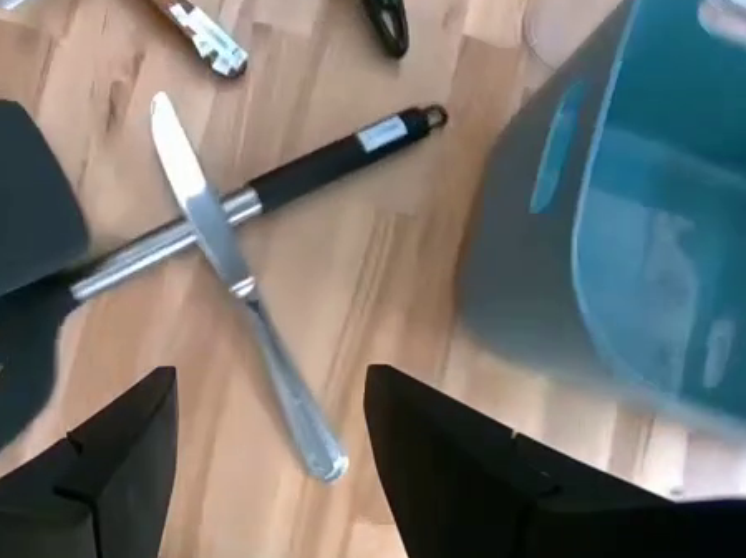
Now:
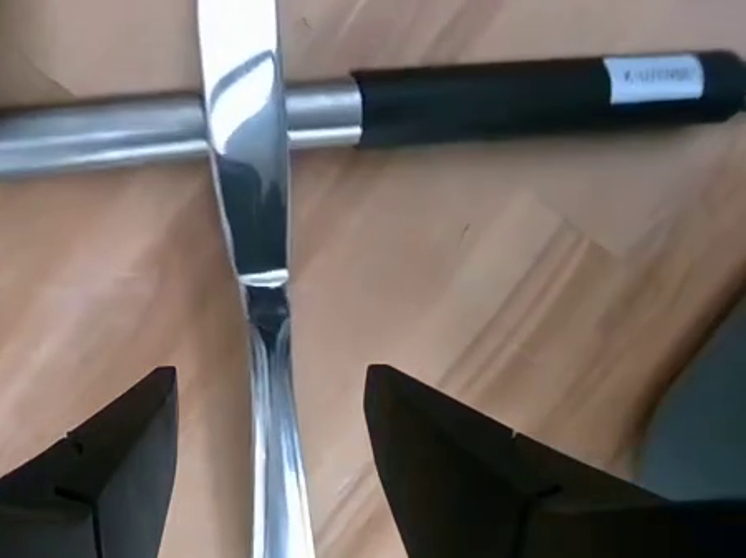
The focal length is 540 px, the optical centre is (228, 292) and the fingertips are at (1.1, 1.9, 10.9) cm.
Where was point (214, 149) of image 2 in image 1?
[198, 238]
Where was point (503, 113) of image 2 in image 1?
[319, 175]
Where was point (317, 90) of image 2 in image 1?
[235, 197]
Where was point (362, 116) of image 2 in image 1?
[259, 199]
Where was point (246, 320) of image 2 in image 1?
[244, 308]
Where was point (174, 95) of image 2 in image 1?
[174, 222]
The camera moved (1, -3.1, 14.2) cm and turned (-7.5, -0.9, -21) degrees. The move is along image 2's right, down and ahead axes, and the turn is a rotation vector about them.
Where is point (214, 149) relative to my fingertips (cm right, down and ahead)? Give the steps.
Same point in image 1: (198, 238)
Lens distortion: small
Corrected for the turn = (198, 238) rotated by (7.5, 0.9, 21) degrees = (241, 161)
Parallax in x = 241 - 214 = 27 px
Pixels from centre = 241 - 228 = 13 px
Depth = (focal length * move right - pixels from centre * move ahead) / parallax = (540 * 1 - 13 * 14.2) / 27 = (540 - 184.6) / 27 = 355.4 / 27 = 13.2 cm
Right of the camera = (x - centre x) * depth / focal length = (214 - 228) * 13.2 / 540 = -0.3 cm
Down from the camera = (y - centre y) * depth / focal length = (149 - 292) * 13.2 / 540 = -3.5 cm
Offset = (right, down, depth) - fingertips = (-0.3, -3.5, 13.2) - (1.1, 1.9, 10.9) = (-1.4, -5.4, 2.3) cm
Between the fingers? no
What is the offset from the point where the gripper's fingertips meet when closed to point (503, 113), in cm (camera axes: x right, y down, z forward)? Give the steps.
Same point in image 1: (319, 175)
Lens distortion: small
Corrected for the turn = (319, 175) rotated by (7.5, 0.9, 21) degrees = (381, 144)
Parallax in x = 381 - 503 = -122 px
Pixels from centre = 381 - 228 = 153 px
Depth = (focal length * move right - pixels from centre * move ahead) / parallax = (540 * 1 - 153 * 14.2) / (-122) = (540 - 2172.6) / (-122) = -1632.6 / (-122) = 13.4 cm
Right of the camera = (x - centre x) * depth / focal length = (503 - 228) * 13.4 / 540 = 6.8 cm
Down from the camera = (y - centre y) * depth / focal length = (113 - 292) * 13.4 / 540 = -4.4 cm
Offset = (right, down, depth) - fingertips = (6.8, -4.4, 13.4) - (1.1, 1.9, 10.9) = (5.7, -6.3, 2.5) cm
Between the fingers? no
